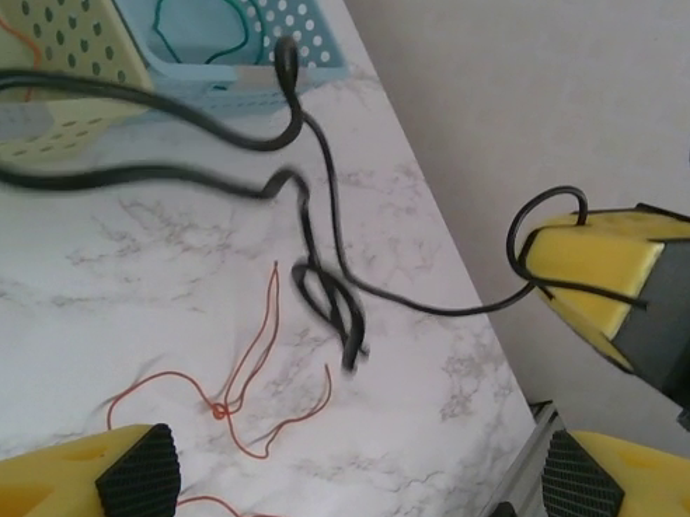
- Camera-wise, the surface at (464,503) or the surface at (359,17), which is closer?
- The surface at (464,503)
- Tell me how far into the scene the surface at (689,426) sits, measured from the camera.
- 19.2 cm
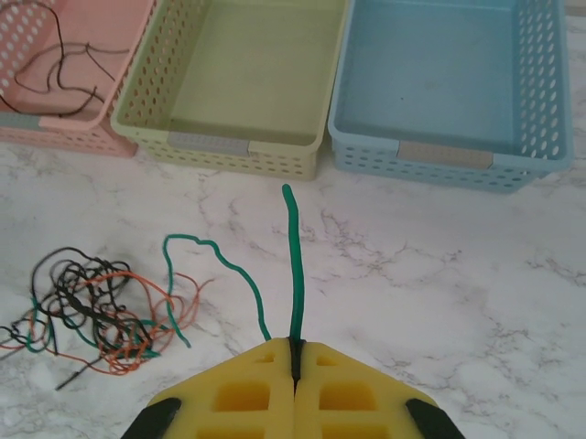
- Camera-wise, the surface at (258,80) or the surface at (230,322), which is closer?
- The surface at (230,322)
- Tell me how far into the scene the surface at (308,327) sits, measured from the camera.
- 35.1 cm
